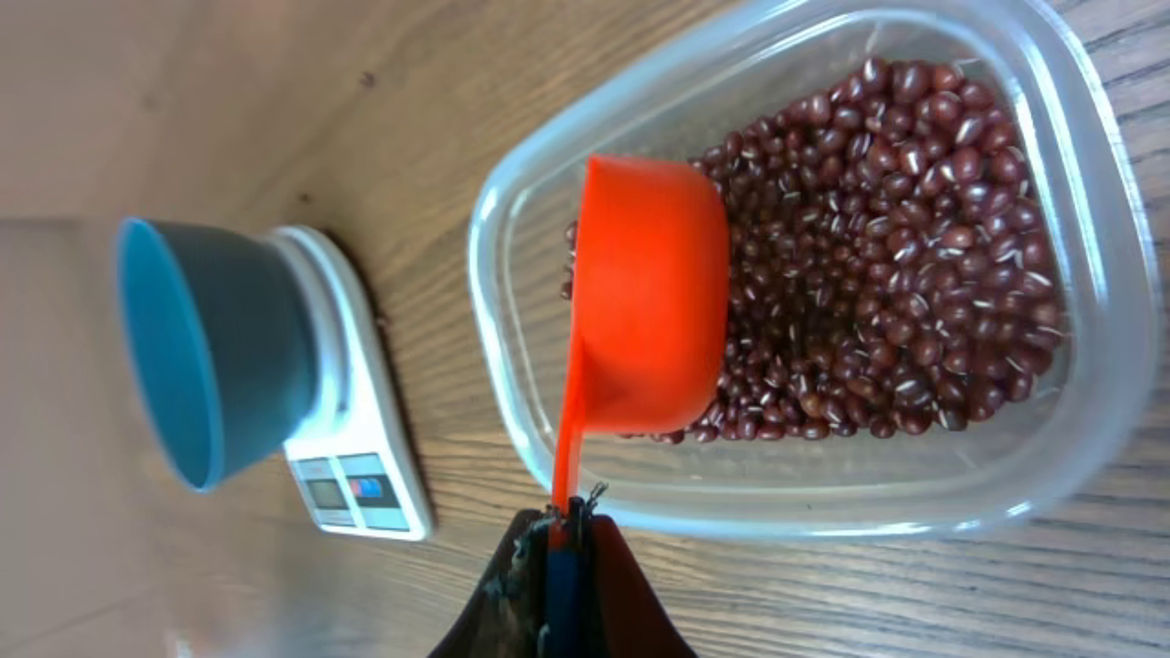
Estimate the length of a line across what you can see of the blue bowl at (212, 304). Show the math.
True size ≈ 13.7 cm
Edges: (191, 224), (250, 462)
Size in pixels = √((250 − 191)² + (462 − 224)²) = 245 px
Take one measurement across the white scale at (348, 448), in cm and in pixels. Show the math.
True size ≈ 21.6 cm
Edges: (283, 227), (373, 536)
Size in pixels = √((373 − 283)² + (536 − 227)²) = 322 px
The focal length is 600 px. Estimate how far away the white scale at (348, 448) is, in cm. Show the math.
Distance = focal length × true size ÷ size in pixels = 600 × 21.6 ÷ 322 = 40.2 cm
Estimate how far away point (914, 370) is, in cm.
14.7
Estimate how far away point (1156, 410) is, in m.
0.146
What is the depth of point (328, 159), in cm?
38.9
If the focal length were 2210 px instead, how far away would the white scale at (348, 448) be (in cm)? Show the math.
Distance = focal length × true size ÷ size in pixels = 2210 × 21.6 ÷ 322 = 148.2 cm
